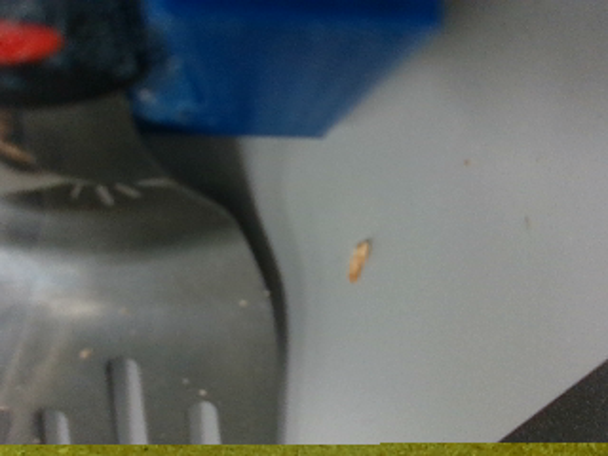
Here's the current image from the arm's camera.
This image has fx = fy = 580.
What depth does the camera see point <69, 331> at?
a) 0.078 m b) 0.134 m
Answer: a) 0.078 m
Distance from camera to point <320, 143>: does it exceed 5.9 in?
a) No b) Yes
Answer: a) No
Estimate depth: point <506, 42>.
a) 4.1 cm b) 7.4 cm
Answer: b) 7.4 cm
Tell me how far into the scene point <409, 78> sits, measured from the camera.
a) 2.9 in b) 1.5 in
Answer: a) 2.9 in
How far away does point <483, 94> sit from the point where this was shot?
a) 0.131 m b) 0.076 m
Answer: b) 0.076 m
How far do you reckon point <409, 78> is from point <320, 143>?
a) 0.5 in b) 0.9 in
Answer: a) 0.5 in
